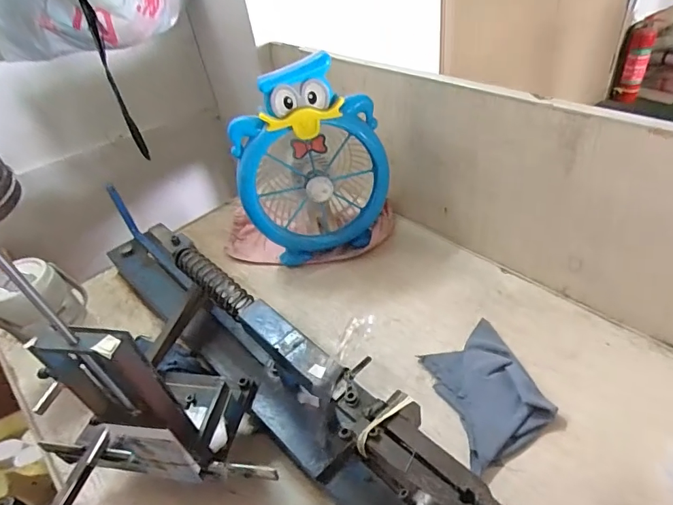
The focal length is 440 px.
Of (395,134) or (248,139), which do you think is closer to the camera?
(248,139)

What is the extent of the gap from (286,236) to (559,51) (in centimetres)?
196.7

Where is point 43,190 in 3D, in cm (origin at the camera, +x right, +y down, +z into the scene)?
(-61.0, -13.0, 99.1)

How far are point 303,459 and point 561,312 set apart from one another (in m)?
0.396

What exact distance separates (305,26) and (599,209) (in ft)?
3.195

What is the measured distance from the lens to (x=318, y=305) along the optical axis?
66.8 cm

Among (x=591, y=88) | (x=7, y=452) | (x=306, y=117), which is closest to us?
(x=306, y=117)

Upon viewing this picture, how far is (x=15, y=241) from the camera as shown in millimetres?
914

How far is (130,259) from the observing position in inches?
29.85

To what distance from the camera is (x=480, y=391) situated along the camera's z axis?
1.656ft

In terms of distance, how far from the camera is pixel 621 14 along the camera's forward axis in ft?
7.278

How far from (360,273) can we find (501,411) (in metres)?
0.316

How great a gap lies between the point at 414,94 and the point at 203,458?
0.529 metres

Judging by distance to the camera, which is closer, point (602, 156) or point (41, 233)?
point (602, 156)

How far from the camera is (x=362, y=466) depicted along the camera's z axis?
1.417ft

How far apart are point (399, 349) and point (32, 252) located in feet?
2.659

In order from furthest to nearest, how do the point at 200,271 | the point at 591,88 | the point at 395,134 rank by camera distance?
the point at 591,88
the point at 395,134
the point at 200,271

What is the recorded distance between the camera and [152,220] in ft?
3.855

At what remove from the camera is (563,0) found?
1.884m

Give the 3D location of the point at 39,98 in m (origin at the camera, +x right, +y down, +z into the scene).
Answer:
(-0.585, -0.306, 0.937)

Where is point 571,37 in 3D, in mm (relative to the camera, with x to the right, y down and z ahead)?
(1124, -1028, 2021)

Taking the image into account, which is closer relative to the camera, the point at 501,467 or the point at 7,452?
the point at 501,467

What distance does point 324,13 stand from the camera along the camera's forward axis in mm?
1271
